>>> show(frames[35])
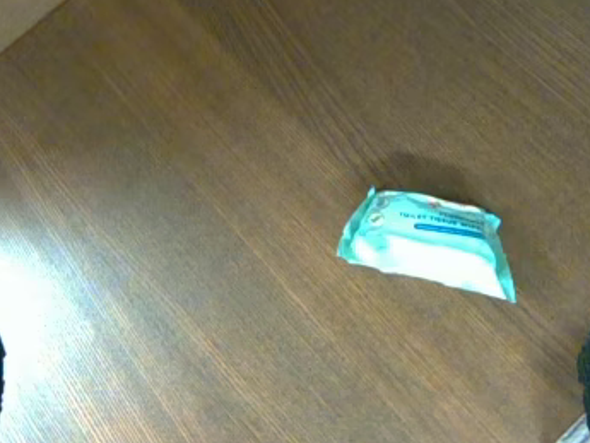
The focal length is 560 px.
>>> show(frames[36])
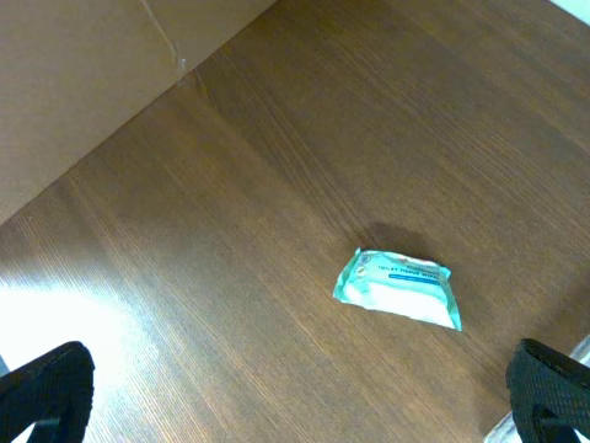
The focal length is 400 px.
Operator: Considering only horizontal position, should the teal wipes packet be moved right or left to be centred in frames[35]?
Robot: left
